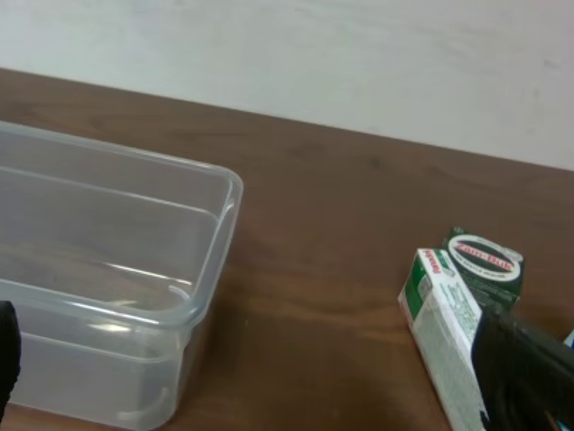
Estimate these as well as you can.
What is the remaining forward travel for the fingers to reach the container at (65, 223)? 0.216 meters
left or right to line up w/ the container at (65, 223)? left
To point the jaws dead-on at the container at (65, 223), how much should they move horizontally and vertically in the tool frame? left: 0.132 meters, down: 0.100 meters
